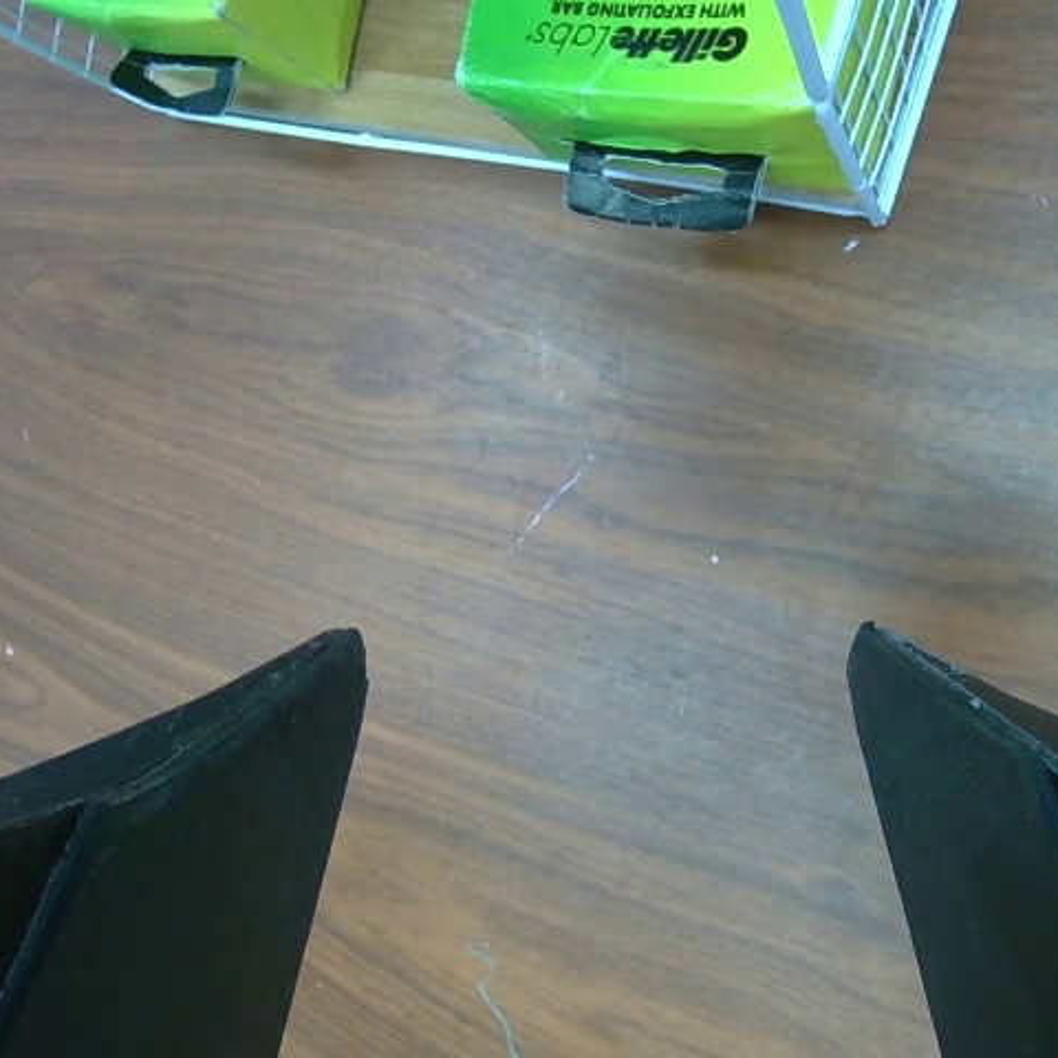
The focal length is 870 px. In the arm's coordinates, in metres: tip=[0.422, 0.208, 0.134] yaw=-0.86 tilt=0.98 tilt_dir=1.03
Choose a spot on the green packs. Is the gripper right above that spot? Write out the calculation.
Green packs: at (618, 78)
Going straight down, the gripper lands at: (776, 617)
Offset right in the image ~ -0.018 m
Offset up in the image ~ 0.128 m
Image right, in the arm's axes = (cos(yaw), sin(yaw)) = (cos(-0.86), sin(-0.86)) = (0.652, -0.758)
Image up, in the arm's axes = (-sin(yaw), cos(yaw)) = (0.758, 0.652)
Move = offset right * image right + offset up * image up = -0.018 * (0.652, -0.758) + 0.128 * (0.758, 0.652) = (0.085, 0.097) m
Target = tip + move = (0.422, 0.208) + (0.085, 0.097) = (0.507, 0.305) m
Length of the move = sqrt(0.085**2 + 0.097**2) = 0.129 m
Lined up (within 0.02 m)? 0.129 >= 0.02, so no
